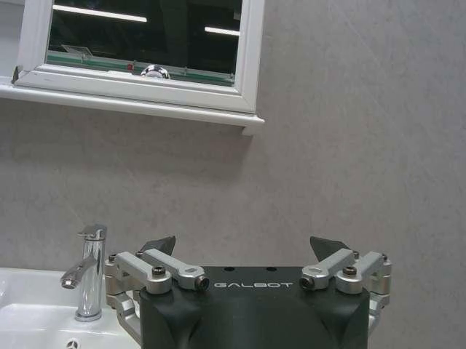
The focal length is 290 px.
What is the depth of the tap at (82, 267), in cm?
57.7
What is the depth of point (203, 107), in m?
0.569
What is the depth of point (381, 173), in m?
0.699
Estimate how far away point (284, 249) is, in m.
0.674
